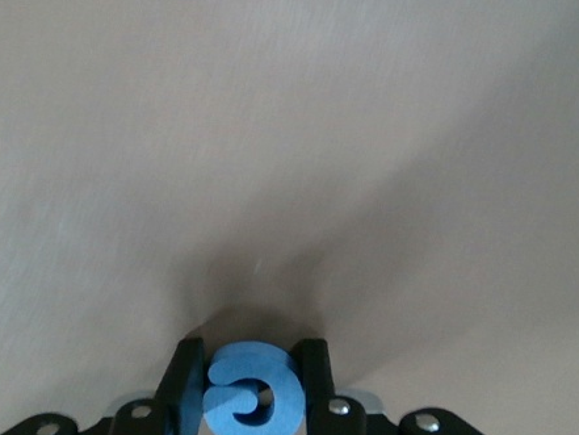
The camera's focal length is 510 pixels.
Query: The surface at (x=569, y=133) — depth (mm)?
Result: 148 mm
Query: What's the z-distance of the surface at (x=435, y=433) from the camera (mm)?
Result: 108 mm
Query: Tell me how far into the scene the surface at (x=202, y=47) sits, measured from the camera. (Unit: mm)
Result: 142 mm
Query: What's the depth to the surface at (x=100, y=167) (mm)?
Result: 149 mm
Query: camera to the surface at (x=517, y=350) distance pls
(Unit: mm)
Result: 162 mm
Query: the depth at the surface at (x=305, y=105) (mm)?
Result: 146 mm
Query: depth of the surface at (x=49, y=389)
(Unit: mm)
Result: 164 mm
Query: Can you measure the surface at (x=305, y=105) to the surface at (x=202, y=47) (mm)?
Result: 34 mm
